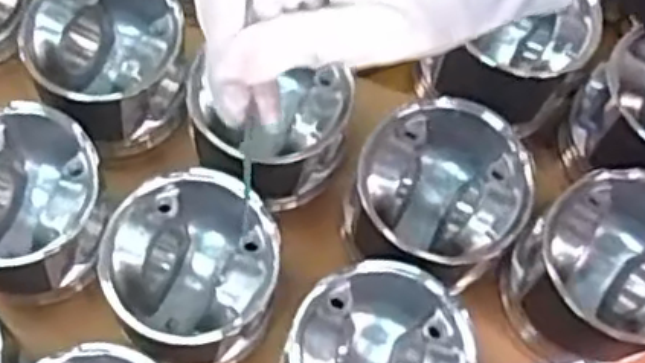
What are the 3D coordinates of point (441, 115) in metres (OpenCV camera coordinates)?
(0.064, -0.036, 0.508)

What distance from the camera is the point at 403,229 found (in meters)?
0.538

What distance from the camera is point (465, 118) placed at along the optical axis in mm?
510

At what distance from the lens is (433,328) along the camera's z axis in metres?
0.471

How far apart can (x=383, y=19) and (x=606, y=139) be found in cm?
25.1

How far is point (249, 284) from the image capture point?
1.507 feet

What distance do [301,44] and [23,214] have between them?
26.3cm

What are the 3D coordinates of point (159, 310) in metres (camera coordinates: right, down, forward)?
(-0.091, 0.071, 0.485)

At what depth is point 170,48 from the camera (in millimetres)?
510

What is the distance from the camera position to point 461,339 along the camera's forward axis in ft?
1.495

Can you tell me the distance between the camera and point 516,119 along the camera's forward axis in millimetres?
559

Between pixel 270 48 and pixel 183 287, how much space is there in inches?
8.37

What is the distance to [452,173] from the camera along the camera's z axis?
0.533 metres

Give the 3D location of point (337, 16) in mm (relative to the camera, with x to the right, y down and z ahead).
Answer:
(5, -59, 323)

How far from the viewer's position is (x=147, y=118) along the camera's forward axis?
0.533 m
